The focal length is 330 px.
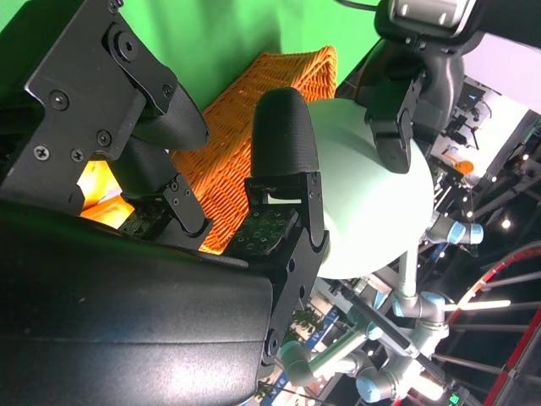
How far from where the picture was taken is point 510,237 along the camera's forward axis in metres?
5.05

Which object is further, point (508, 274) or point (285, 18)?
point (508, 274)

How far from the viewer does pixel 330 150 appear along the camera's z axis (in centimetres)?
29.0

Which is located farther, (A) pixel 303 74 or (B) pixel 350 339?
(B) pixel 350 339

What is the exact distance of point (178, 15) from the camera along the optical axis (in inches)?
11.81

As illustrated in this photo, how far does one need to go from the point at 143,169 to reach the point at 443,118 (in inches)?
10.90

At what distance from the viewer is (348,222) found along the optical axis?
0.29 m

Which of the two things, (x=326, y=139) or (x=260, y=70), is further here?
(x=260, y=70)

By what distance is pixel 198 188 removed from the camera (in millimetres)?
341

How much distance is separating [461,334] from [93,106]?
5888 mm

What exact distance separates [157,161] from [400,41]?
0.747ft

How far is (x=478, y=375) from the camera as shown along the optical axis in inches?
158.11

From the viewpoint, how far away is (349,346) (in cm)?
137.6

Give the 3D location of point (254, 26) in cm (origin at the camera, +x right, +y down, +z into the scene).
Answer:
(-2.5, -21.4, 39.8)

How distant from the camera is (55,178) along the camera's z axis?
57 mm

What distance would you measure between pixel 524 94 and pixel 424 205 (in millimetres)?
2570

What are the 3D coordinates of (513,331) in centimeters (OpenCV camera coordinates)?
(292.5, 158.4, 397.9)
